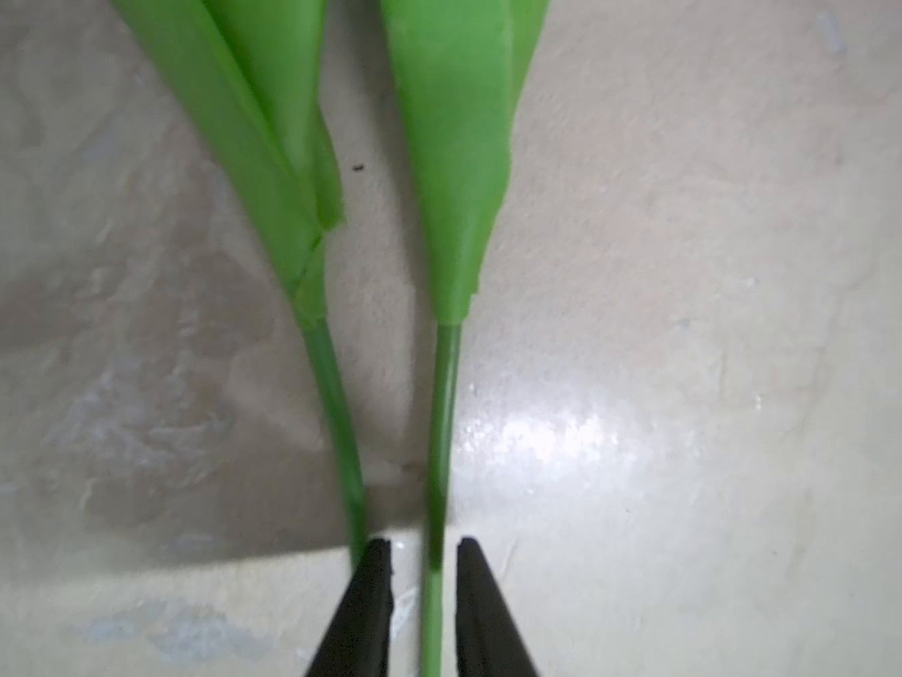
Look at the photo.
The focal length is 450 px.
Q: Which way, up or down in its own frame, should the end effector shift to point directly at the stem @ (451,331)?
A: up
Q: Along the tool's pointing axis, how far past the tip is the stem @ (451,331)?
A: 1.4 centimeters
